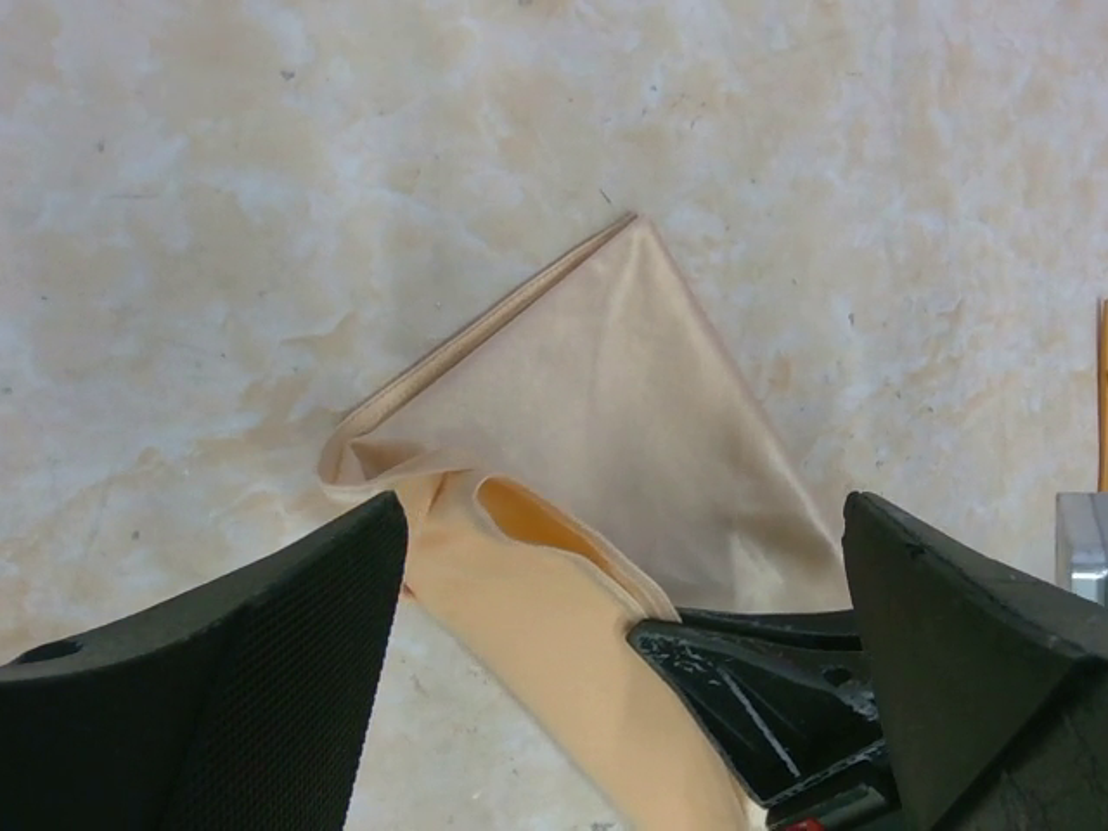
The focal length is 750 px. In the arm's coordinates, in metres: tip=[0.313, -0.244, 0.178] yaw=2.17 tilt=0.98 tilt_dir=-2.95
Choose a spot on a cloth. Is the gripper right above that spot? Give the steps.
Cloth: pixel (568, 442)
Going straight down, the gripper lands at: (431, 469)
Offset right in the image ≈ 0.067 m
Offset up in the image ≈ 0.008 m
Image right, in the arm's axes = (cos(yaw), sin(yaw)) = (cos(2.17), sin(2.17)) = (-0.564, 0.826)
Image up, in the arm's axes = (-sin(yaw), cos(yaw)) = (-0.826, -0.564)
Move = offset right × image right + offset up × image up = 0.067 × (-0.564, 0.826) + 0.008 × (-0.826, -0.564) = (-0.044, 0.051) m
New position = tip + move = (0.313, -0.244) + (-0.044, 0.051) = (0.269, -0.193) m
Length of the move = √((-0.044)² + 0.051²) = 0.067 m
Lined up (within 0.02 m)? 0.067 ≥ 0.02, so no
